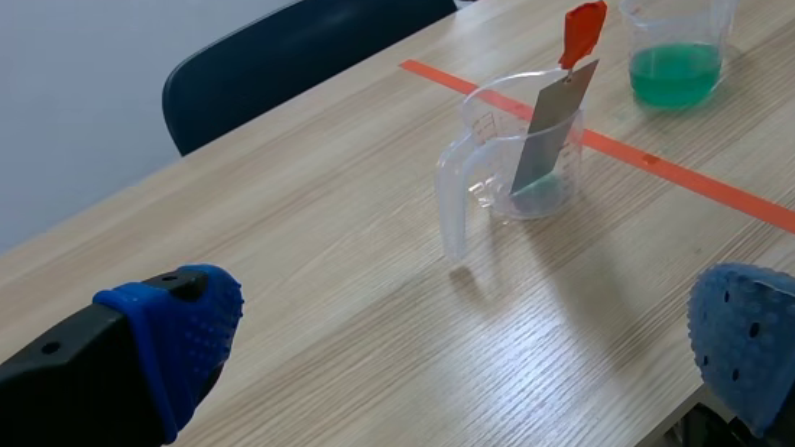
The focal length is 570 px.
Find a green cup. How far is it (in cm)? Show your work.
Pixel: (677, 54)
Endpoints: (630, 36), (726, 36)
Size in the image = 726 − 630 = 96 px
Actual size ≈ 7.6 cm
Depth = focal length × actual size / size in the image = 570 × 7.6 / 96 = 45.1 cm
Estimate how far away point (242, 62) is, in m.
0.729
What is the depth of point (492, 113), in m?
0.452
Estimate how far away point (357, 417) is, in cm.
35.6
